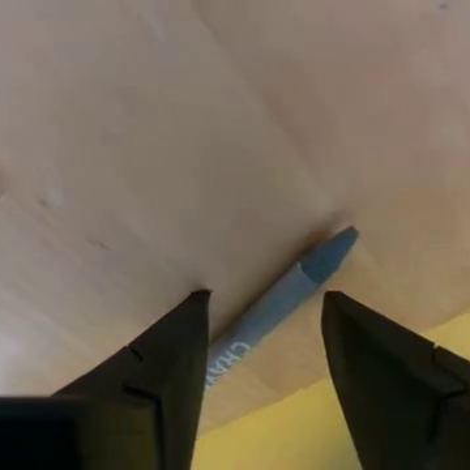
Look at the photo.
What lateral offset do the fingertips have to make up to be aligned with the grey-blue crayon near (293, 285)? Answer in cm.

0.6 cm right

Am I supposed to move up or down in my camera frame to point at the grey-blue crayon near (293, 285)?
a) up b) down

a

Where along the depth axis is the grey-blue crayon near (293, 285), counting from the camera?
a) 10.0 cm b) 41.2 cm c) 4.9 cm d) 20.3 cm

a

